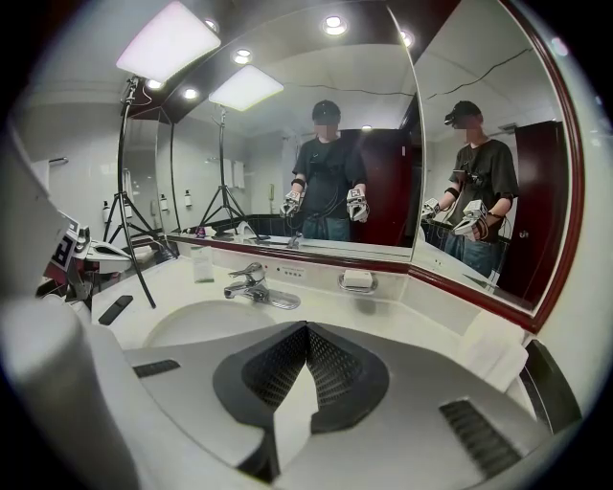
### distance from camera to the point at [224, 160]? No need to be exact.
1.4 m.

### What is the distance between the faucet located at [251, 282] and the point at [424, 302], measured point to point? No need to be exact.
0.5 m.

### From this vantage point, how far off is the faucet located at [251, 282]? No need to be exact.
0.4 m.

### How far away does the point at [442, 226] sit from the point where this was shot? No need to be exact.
1.5 m.

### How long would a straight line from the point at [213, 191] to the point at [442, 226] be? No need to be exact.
2.9 m.

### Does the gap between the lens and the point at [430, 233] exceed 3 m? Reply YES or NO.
NO.

